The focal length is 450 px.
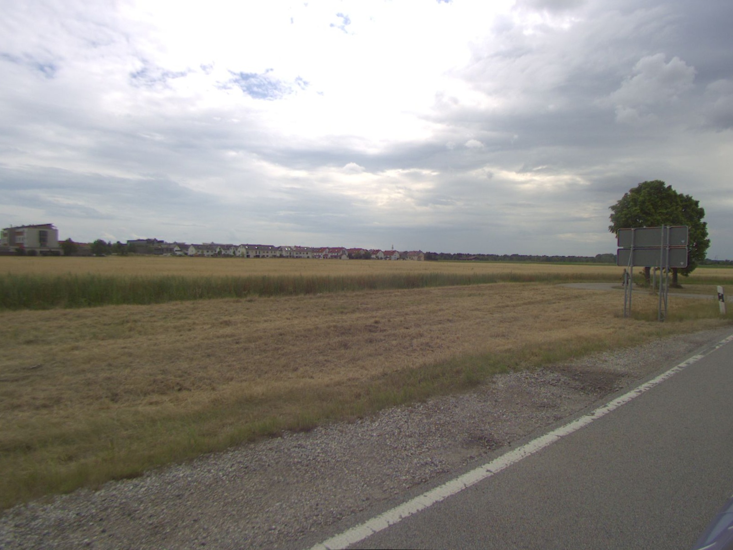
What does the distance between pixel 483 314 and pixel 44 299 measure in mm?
13704

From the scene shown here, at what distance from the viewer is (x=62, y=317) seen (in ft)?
37.9

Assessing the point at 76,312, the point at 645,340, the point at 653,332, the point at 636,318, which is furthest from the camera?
the point at 636,318

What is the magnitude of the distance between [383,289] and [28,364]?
57.9 ft

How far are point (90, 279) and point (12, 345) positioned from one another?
7602 mm

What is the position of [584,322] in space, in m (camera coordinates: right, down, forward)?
(6.33, 1.34, 13.00)

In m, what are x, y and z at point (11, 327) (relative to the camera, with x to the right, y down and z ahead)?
(-7.98, 1.14, 10.50)

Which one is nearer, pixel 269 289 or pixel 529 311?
pixel 529 311

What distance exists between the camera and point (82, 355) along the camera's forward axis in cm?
729

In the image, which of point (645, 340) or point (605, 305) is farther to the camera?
point (605, 305)

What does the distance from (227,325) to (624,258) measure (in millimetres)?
12963

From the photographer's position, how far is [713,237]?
122ft

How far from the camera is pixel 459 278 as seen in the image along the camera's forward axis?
32.4 m

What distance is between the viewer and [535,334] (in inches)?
417

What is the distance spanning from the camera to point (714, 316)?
13.4 metres

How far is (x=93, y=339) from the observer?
30.5 feet

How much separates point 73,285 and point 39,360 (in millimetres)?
9636

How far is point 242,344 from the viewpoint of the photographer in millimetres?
8662

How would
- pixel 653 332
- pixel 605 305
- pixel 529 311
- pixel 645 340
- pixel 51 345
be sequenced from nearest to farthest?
pixel 51 345, pixel 645 340, pixel 653 332, pixel 529 311, pixel 605 305

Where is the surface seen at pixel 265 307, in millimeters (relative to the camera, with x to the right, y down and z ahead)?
(-3206, 1009, 14677)

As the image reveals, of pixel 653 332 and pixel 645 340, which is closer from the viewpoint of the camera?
pixel 645 340

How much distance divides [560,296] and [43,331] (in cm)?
2054

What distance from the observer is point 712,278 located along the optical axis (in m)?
49.0
